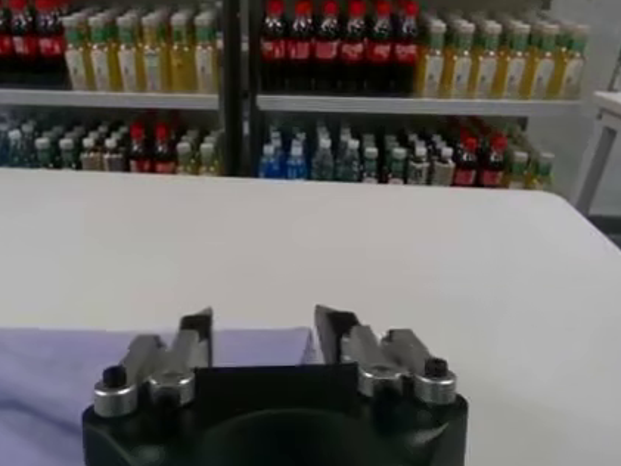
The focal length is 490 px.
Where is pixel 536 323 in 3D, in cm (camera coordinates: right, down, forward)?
(17.5, 7.1, 39.2)

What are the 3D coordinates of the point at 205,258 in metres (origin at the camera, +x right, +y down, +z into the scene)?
(-0.098, 0.024, 0.450)

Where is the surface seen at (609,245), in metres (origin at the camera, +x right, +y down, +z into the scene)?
(0.302, 0.013, 0.515)

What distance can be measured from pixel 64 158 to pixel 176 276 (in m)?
1.205

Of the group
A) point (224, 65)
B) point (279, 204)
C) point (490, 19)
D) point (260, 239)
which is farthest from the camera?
point (490, 19)

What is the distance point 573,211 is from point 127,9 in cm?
138.1

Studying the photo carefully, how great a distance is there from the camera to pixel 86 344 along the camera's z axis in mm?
339

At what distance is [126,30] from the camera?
4.267ft

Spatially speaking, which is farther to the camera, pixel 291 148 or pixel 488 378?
pixel 291 148

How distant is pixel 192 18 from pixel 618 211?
6.511 ft

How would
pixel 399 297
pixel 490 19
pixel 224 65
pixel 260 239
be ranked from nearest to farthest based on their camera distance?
pixel 399 297, pixel 260 239, pixel 224 65, pixel 490 19

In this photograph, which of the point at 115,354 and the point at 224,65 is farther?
the point at 224,65

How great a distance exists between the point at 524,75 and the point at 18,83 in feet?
4.614

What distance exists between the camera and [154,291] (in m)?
0.401

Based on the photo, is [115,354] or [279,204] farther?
[279,204]

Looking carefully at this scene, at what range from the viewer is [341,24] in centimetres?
132.7

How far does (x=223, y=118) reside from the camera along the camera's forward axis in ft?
4.254

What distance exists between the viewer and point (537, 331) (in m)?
0.382

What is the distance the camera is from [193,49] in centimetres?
132.8

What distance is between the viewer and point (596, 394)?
328 millimetres

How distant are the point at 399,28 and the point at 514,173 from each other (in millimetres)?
529

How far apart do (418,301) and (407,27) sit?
110.4cm

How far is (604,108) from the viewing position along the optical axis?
122.1cm
